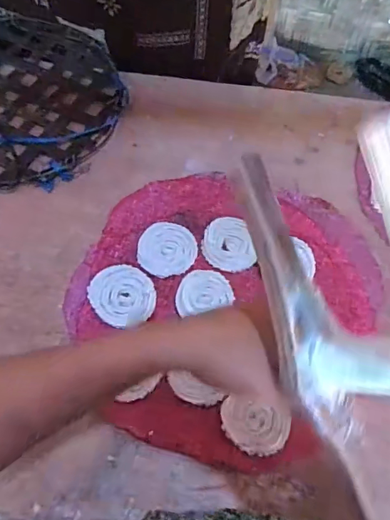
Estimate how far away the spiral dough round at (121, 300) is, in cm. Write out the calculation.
Edge pixels: (86, 297), (156, 297)
Physical span ≈ 8.9 cm
Span in pixels = 156 − 86 = 70 px
Focal length ≈ 460 px
Depth = focal length × physical span / span in pixels = 460 × 8.9 / 70 = 58.5 cm
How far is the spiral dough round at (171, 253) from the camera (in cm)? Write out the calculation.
Edge pixels: (136, 250), (198, 250)
Physical span ≈ 8.3 cm
Span in pixels = 198 − 136 = 62 px
Depth = focal length × physical span / span in pixels = 460 × 8.3 / 62 = 61.6 cm
